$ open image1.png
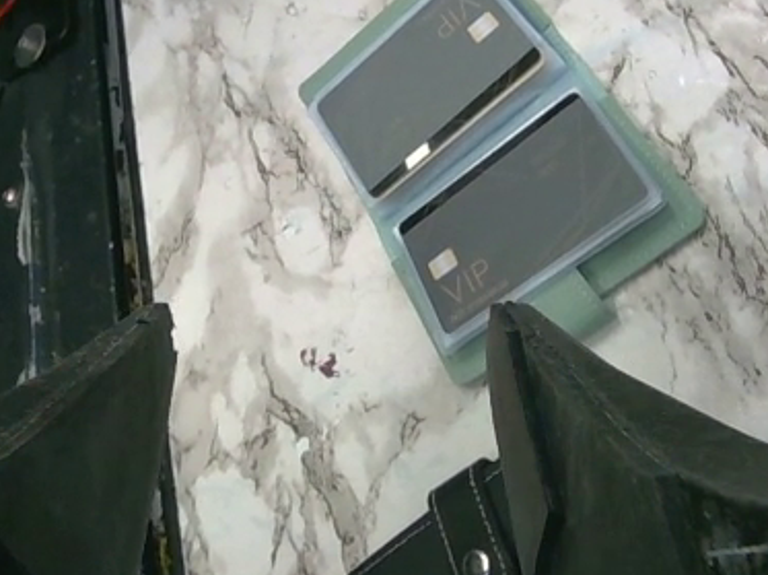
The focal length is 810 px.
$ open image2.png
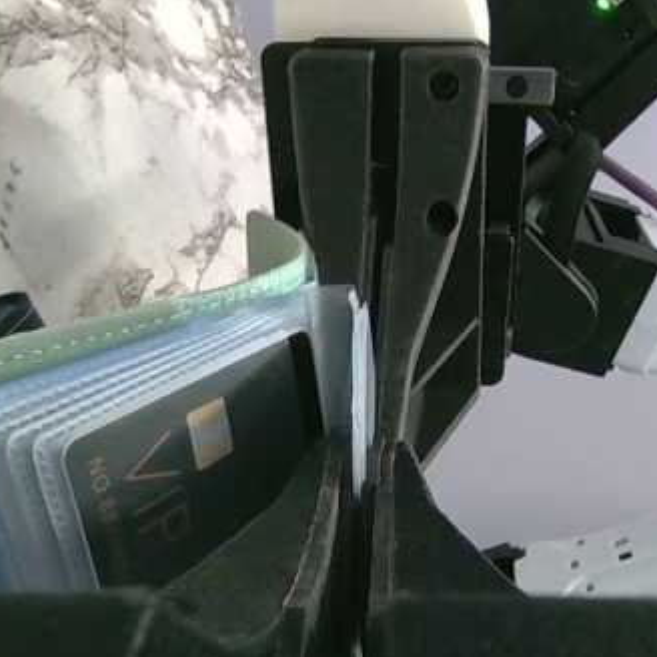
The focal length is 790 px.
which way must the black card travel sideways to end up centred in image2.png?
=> right
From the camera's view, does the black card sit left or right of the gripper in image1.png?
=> right
